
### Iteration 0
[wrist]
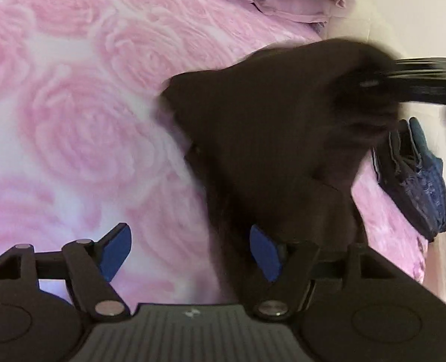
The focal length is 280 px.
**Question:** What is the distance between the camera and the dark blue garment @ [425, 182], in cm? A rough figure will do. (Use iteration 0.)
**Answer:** 59


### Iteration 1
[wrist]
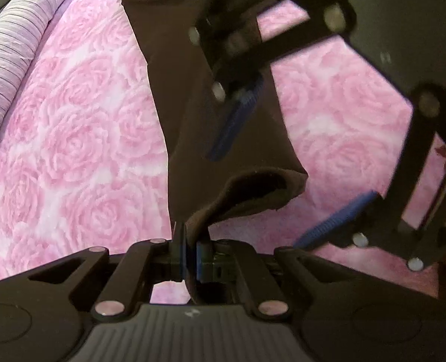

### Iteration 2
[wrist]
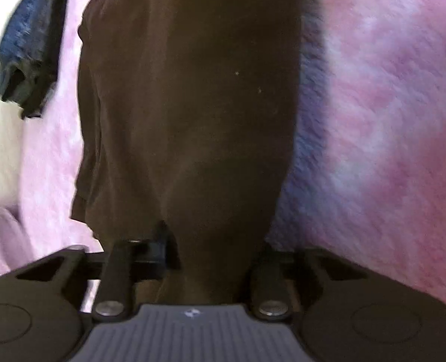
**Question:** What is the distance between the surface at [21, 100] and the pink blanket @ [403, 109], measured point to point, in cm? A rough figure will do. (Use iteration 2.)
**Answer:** 71

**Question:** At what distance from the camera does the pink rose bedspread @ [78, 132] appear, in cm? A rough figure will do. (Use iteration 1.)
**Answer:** 36

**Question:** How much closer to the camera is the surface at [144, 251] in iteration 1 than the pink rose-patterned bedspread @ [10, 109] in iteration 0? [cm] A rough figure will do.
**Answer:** 6

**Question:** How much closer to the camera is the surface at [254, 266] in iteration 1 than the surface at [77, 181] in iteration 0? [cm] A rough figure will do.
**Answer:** 9

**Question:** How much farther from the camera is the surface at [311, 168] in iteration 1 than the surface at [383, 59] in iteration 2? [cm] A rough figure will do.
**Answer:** 16

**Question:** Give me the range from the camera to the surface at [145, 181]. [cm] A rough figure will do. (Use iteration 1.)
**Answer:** 31

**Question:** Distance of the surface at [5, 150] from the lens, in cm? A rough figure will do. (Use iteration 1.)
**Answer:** 39

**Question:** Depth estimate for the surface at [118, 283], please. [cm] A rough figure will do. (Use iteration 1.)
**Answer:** 7

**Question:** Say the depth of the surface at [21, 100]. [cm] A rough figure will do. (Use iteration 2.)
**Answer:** 51

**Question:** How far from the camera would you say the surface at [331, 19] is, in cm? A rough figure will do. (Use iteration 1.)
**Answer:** 7

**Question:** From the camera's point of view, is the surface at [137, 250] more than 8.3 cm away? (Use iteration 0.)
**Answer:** Yes

